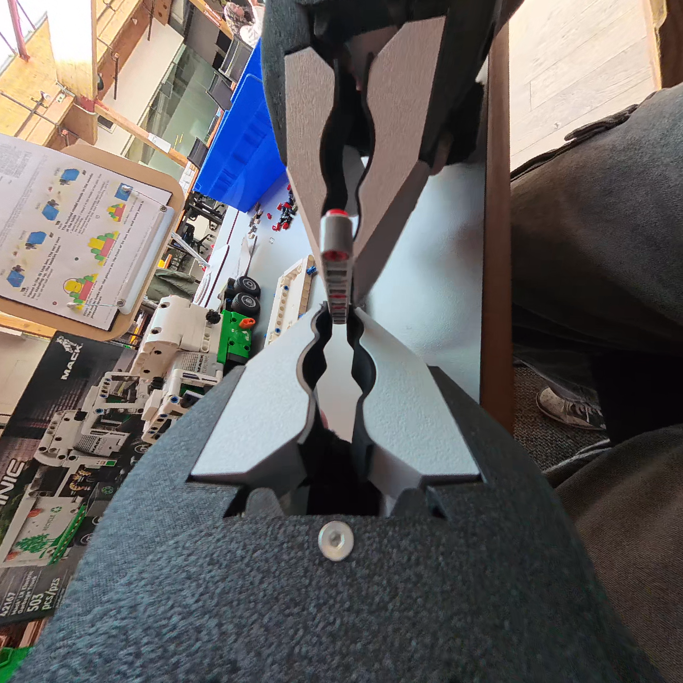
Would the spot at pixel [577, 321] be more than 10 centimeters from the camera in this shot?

yes

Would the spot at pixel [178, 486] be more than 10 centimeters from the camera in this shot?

no

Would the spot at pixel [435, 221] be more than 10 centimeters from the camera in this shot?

yes

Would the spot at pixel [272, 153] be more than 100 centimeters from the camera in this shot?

no

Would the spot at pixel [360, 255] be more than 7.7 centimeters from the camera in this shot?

yes

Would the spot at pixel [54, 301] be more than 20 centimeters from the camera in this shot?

yes

